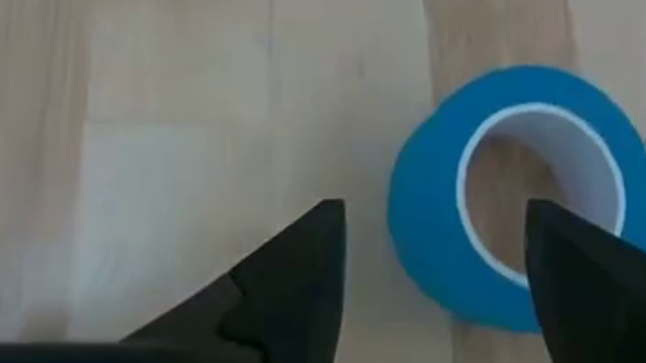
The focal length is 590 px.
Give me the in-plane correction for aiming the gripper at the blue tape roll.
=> Right by 25 mm and up by 11 mm.
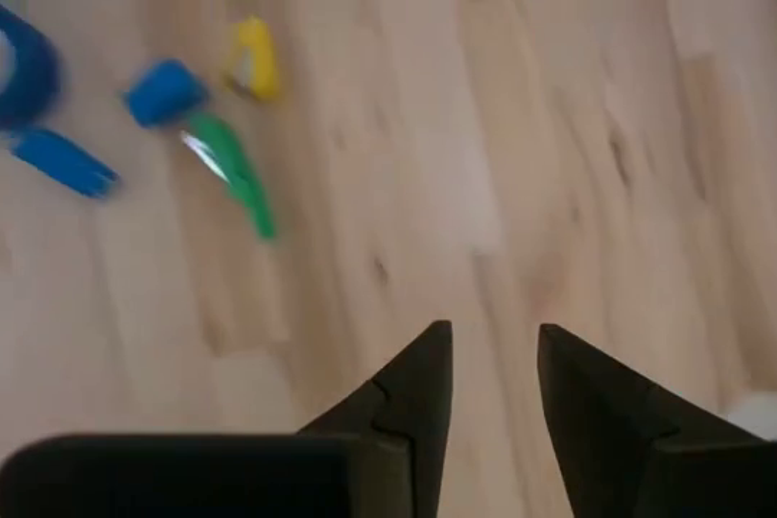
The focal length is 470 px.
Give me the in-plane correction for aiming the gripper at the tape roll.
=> Left by 224 mm and up by 53 mm.
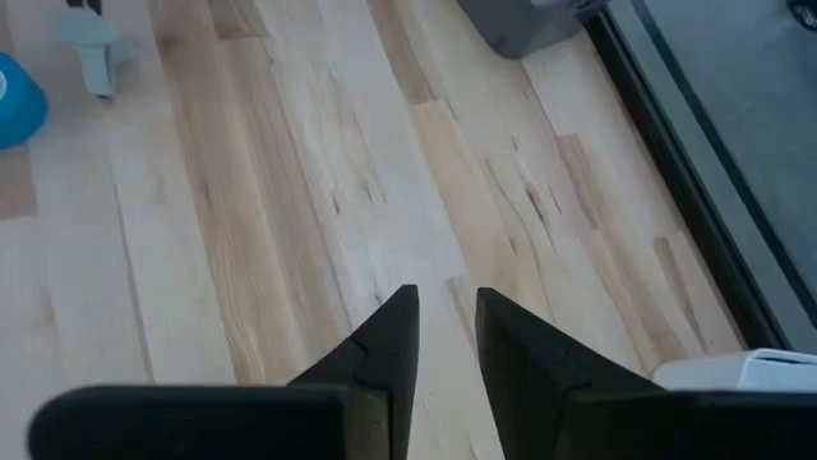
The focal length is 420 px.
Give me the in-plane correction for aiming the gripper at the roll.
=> Left by 253 mm and up by 37 mm.
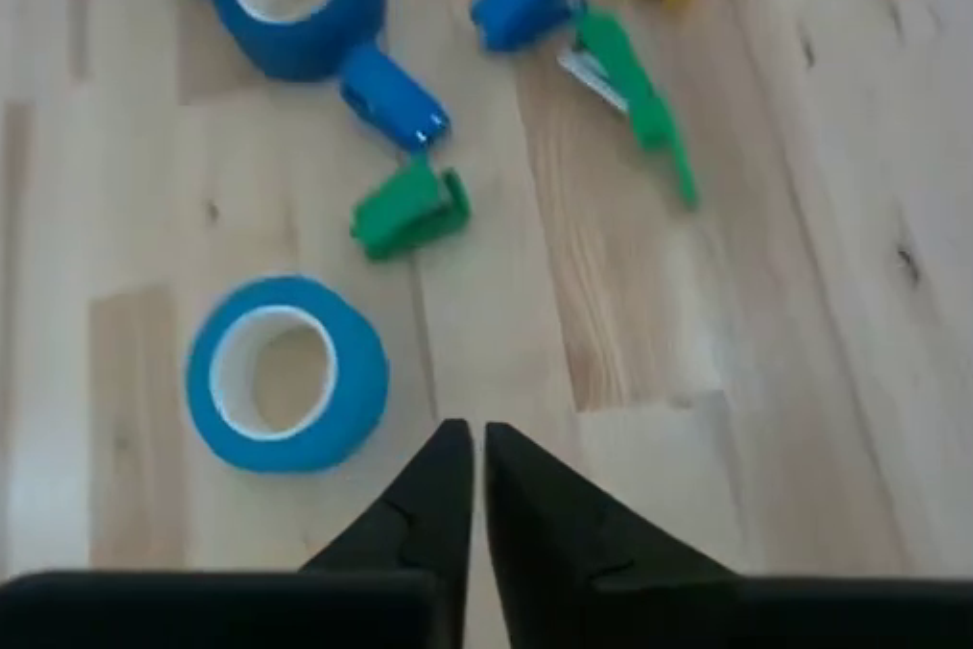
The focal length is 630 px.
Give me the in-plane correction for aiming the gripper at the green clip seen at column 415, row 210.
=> Left by 12 mm and up by 23 mm.
